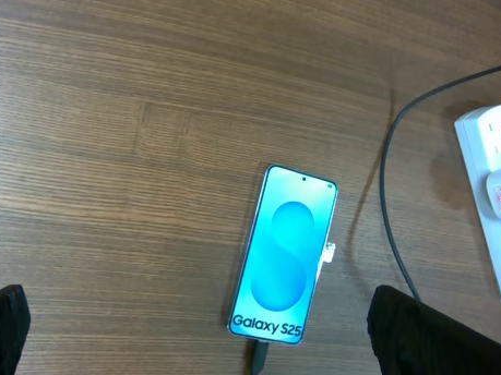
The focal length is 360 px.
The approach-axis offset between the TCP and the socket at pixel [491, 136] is 10.0 inches.
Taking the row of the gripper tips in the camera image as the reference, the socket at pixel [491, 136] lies above it.
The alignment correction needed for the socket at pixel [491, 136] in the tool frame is 11.1 inches to the right and 1.6 inches down.
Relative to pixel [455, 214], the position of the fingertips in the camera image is lower.
